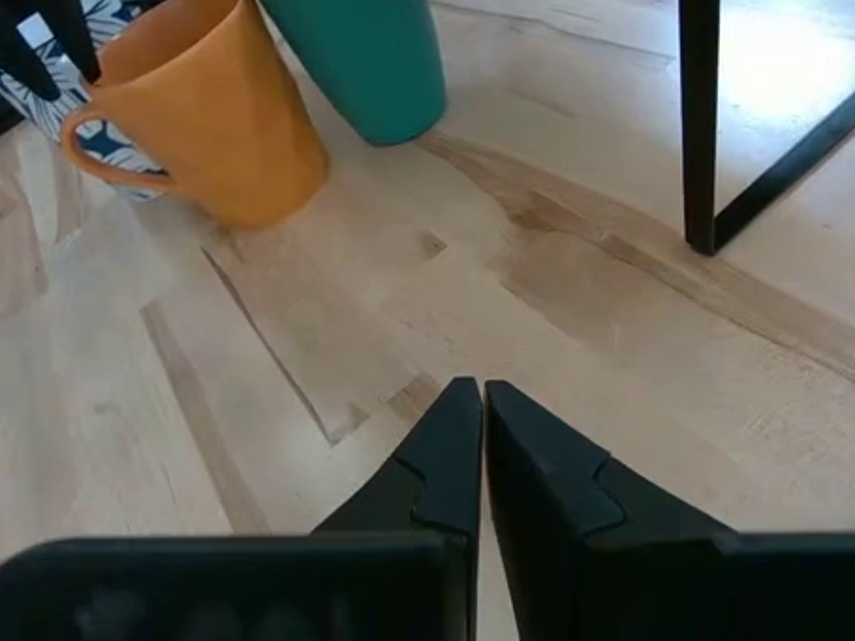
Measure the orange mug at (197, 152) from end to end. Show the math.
Physical size ≈ 11.3 cm
Endpoints: (132, 21), (235, 227)
Size in pixels = √((235 - 132)² + (227 - 21)²) = 230 px
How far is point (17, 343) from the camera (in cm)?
34.3
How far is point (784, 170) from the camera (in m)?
0.23
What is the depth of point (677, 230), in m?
0.23
